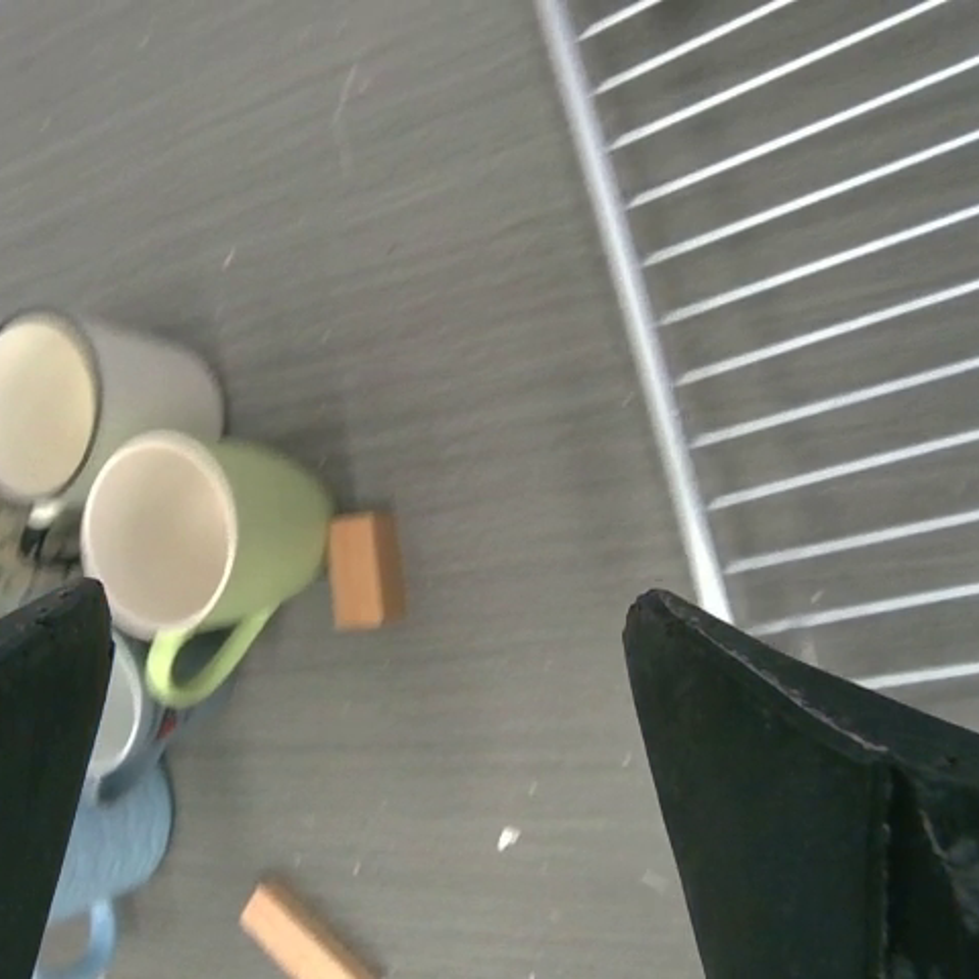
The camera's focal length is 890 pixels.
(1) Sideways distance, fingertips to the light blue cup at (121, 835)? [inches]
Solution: Around 5.2 inches left.
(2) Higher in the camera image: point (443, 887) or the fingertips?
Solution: The fingertips are higher in the camera image.
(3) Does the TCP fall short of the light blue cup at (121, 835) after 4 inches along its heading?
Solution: No
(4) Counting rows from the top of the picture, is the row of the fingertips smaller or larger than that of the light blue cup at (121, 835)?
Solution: The row number is smaller for the fingertips.
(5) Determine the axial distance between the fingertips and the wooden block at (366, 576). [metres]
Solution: About 0.151 metres along the axis.
